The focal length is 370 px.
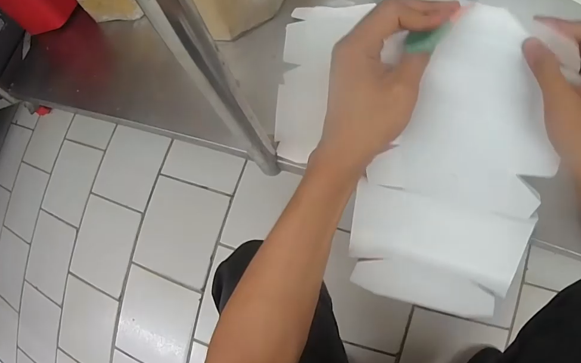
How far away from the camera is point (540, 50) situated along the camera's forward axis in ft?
0.718

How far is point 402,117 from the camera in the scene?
246 mm

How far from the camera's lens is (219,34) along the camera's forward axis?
2.151 feet

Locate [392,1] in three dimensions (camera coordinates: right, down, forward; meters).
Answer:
(0.062, -0.130, 0.231)

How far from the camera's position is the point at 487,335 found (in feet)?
1.879

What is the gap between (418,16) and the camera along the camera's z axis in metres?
0.228

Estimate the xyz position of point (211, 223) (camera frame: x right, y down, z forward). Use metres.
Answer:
(-0.167, 0.083, 0.752)

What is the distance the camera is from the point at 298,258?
0.872ft

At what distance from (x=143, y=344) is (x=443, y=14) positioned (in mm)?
809

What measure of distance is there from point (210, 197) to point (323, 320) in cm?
44.6

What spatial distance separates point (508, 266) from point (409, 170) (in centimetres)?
14.4

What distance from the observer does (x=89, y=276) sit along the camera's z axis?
0.795 meters

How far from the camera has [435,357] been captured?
589mm

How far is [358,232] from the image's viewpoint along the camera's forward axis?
380mm

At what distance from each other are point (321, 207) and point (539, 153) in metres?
0.188

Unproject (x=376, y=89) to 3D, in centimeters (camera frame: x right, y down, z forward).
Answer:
(5.5, -6.3, 23.7)
